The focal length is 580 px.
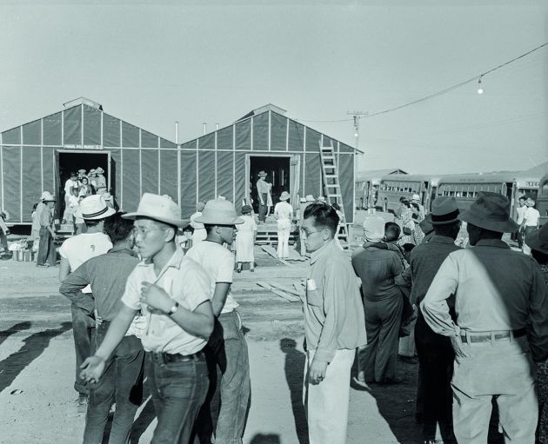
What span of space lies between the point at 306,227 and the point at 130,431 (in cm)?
229

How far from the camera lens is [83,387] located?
5.82 meters

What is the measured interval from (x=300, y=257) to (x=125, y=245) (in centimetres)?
1372

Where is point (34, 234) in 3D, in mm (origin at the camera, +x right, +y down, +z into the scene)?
(-6985, 355, 17047)

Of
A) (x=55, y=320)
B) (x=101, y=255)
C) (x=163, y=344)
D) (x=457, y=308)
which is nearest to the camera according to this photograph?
(x=163, y=344)

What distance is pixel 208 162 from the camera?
72.4 feet

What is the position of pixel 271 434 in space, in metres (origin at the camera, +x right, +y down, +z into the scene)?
(-0.02, 1.94, 5.35)

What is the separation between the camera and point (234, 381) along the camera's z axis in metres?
4.64

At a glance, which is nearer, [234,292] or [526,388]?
[526,388]

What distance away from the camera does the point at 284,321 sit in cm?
993

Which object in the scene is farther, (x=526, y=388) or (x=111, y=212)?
(x=111, y=212)

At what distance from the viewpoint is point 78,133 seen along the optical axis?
70.2 feet

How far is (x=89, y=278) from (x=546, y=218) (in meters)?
22.4

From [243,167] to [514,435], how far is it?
1899 cm

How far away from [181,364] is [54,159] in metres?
19.5

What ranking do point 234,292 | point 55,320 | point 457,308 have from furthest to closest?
point 234,292, point 55,320, point 457,308

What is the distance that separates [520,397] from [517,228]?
1.24 meters

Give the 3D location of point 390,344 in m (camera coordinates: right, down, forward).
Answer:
(1.35, 1.41, 6.75)

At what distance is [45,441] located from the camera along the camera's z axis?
509 centimetres

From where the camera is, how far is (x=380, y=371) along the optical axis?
6.84 metres

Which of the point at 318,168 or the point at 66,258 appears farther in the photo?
the point at 318,168

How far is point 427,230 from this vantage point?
7418 millimetres

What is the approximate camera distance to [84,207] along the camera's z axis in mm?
5137
